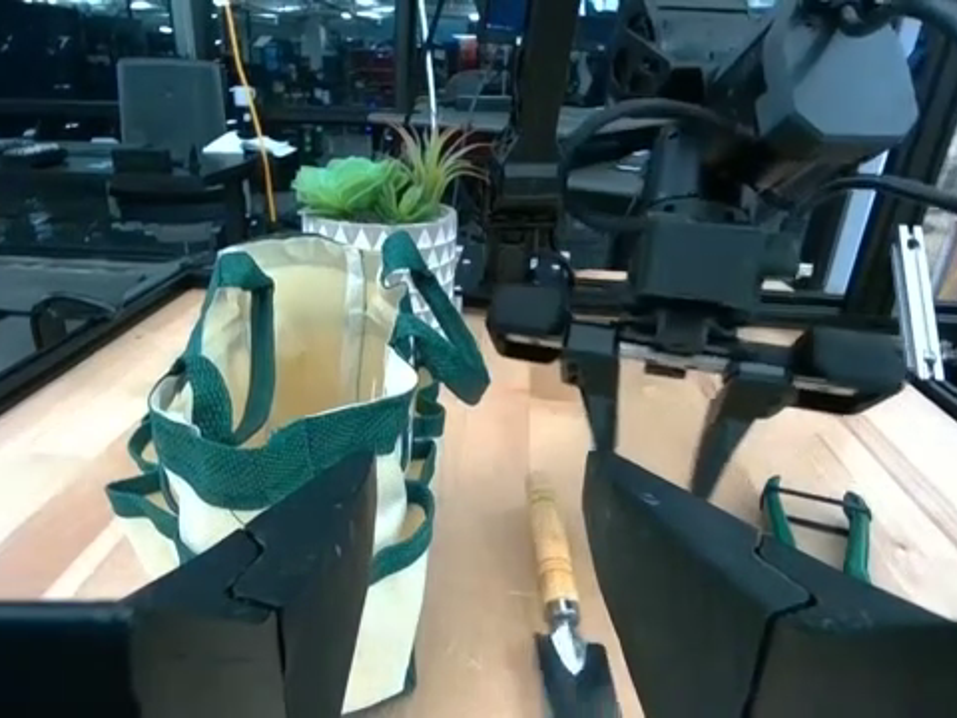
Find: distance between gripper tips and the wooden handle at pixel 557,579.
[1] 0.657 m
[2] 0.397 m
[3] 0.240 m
[3]
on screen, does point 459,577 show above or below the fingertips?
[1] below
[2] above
[1]
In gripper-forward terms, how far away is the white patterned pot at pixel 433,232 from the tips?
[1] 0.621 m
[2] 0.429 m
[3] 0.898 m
[2]
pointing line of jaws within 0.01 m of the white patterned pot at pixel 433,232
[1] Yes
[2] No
[2]
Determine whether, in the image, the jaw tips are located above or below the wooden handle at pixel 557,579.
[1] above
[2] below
[1]
